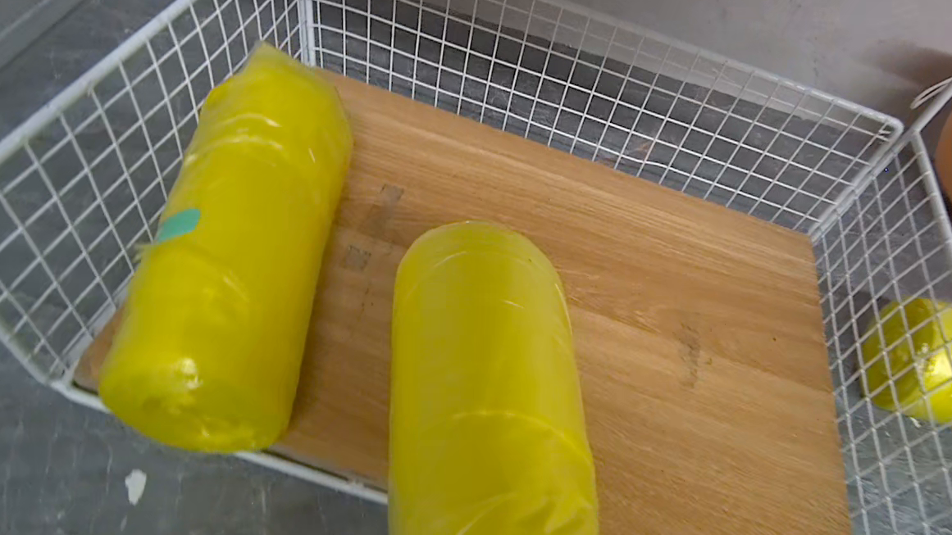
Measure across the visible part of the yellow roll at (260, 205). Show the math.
Actual size: about 13.9 cm
Edge pixels: (177, 446), (307, 69)
Apparent size = sqrt((307 - 177)^2 + (446 - 69)^2) = 399 px
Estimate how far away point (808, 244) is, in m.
0.30
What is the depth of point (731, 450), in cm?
22.2
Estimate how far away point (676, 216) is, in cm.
29.1
